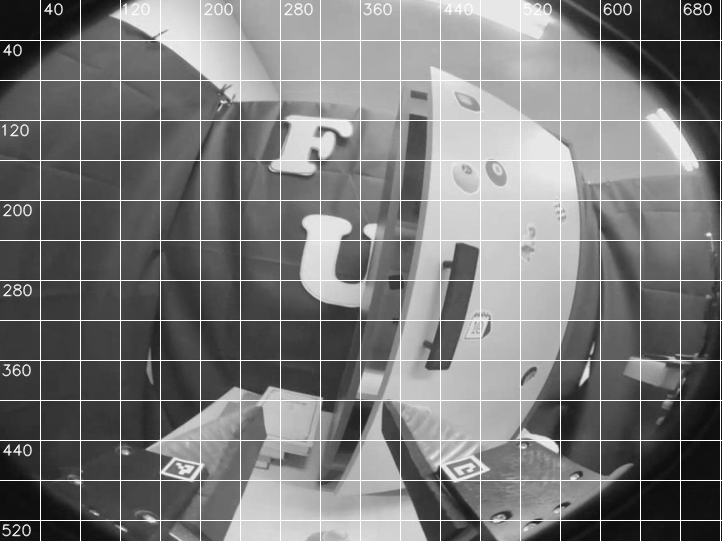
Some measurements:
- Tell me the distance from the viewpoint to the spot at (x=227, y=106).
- 90.9 centimeters.
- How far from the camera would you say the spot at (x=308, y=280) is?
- 85.9 centimeters.
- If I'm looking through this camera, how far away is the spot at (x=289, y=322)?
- 84.7 centimeters.
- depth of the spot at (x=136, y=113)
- 51.2 centimeters.
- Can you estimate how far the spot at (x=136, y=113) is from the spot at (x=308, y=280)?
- 97.4 centimeters.
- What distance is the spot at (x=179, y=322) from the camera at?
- 79.0 centimeters.
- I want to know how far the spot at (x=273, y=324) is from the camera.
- 84.2 centimeters.
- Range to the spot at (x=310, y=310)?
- 85.6 centimeters.
